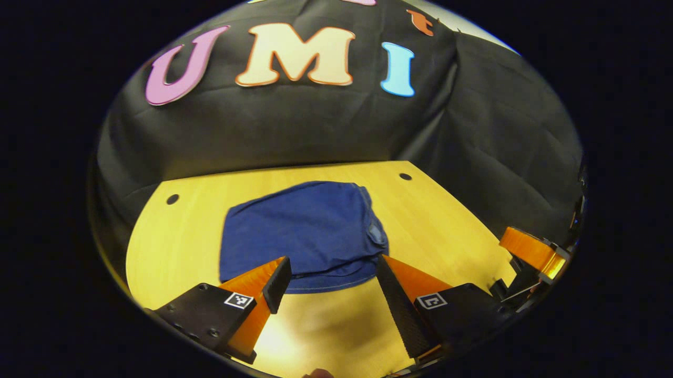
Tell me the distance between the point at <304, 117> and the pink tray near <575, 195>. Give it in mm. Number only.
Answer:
not found
How far away from the viewer does the point at <362, 296> sit, in mm? Number only.
Answer:
235
